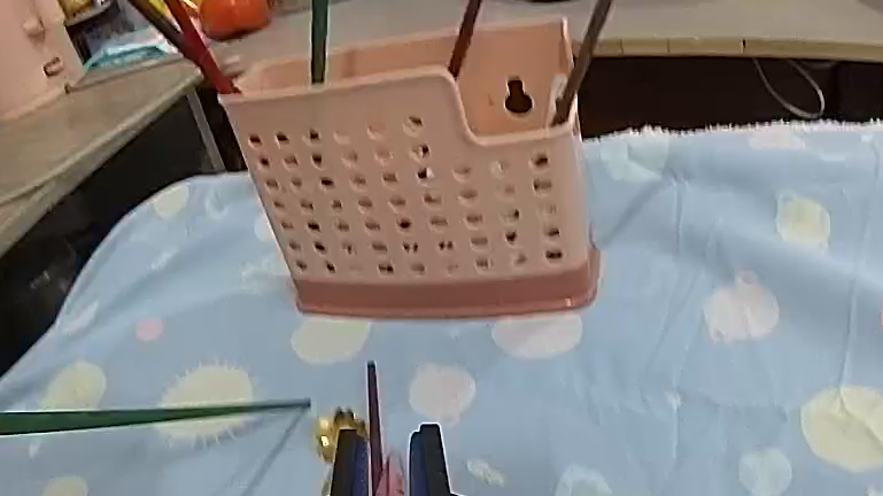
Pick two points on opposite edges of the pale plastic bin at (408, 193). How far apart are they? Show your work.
True span ≈ 15.7 cm
Edges: (391, 40), (426, 316)
Span in the image = √((426 − 391)² + (316 − 40)²) = 278 px
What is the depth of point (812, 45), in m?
0.532
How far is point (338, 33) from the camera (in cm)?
80.1
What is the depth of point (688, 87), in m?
0.665
